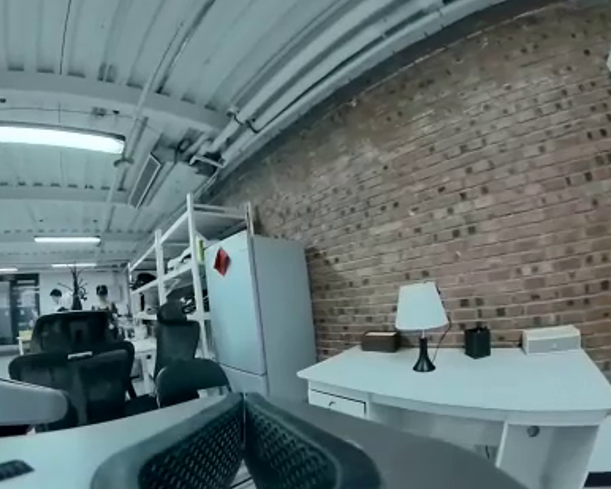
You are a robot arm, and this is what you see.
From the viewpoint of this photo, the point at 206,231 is 7.3 ft away.
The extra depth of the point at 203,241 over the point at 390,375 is 2.8 ft.
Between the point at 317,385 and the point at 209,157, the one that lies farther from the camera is the point at 209,157.
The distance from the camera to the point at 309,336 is 5.3 ft.
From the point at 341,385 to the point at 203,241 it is 4.8 ft.
